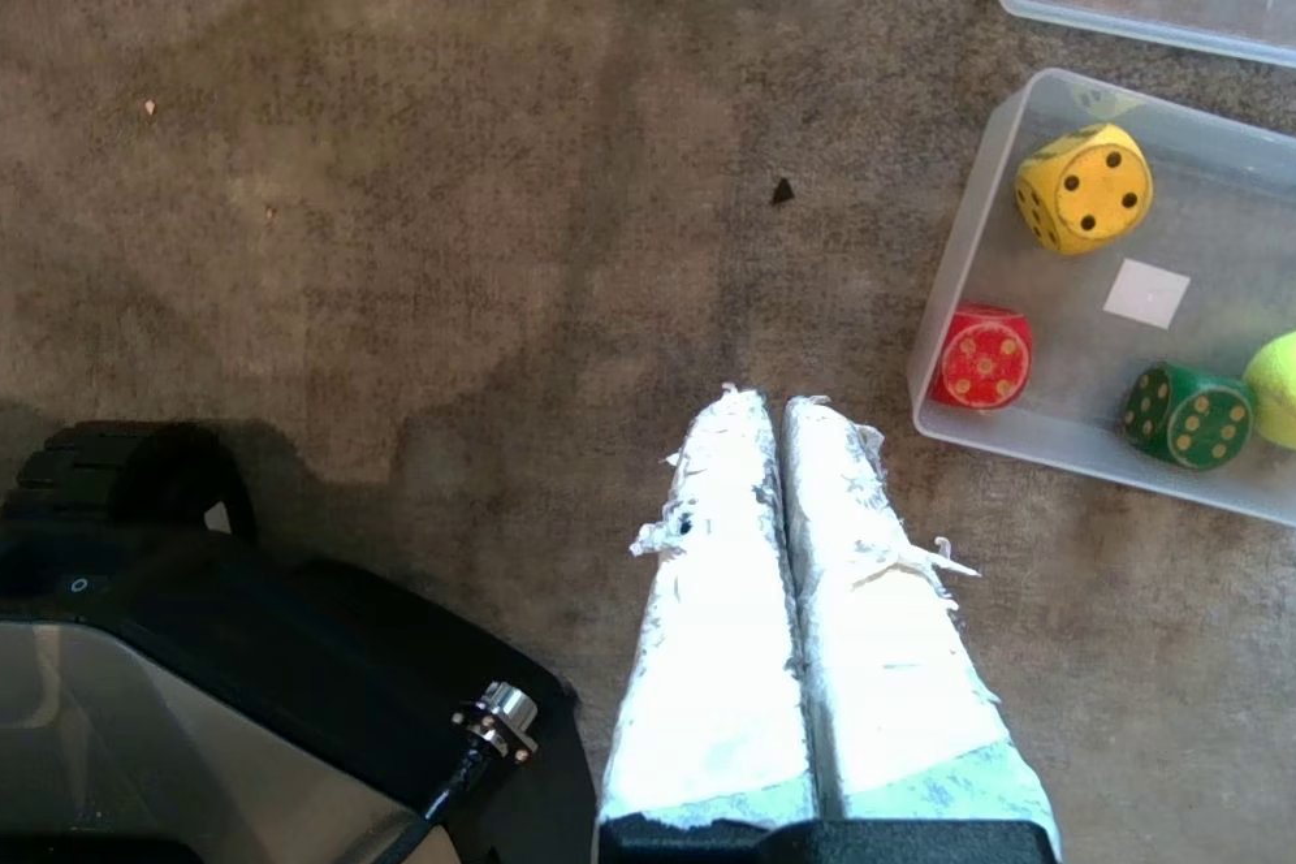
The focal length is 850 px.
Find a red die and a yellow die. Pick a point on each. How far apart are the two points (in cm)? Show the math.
Red die: pixel (984, 358), depth ≈ 43.6 cm
Yellow die: pixel (1084, 189), depth ≈ 40.5 cm
Offset in the image plane ≈ 8.7 cm
Depth offset = 43.6 − 40.5 = 3.1 cm
Straight-line distance = √(offset in the image plane² + depth offset²) = √(8.7² + 3.1²) = 9.2 cm
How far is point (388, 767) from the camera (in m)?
0.324
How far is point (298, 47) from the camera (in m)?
0.442
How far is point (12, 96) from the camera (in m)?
0.455
